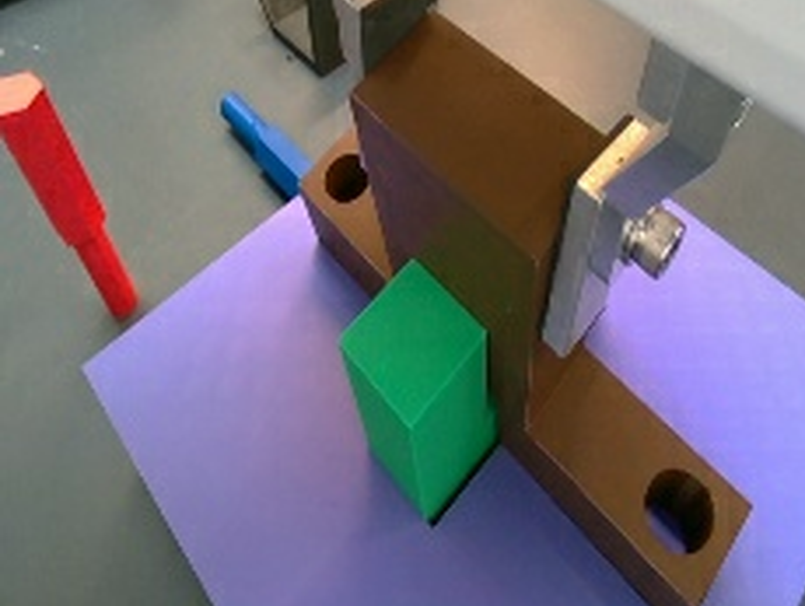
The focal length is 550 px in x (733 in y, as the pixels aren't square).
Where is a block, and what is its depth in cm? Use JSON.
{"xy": [414, 362], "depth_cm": 15.1}
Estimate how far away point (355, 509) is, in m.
0.188
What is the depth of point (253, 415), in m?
0.204
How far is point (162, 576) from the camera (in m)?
0.230
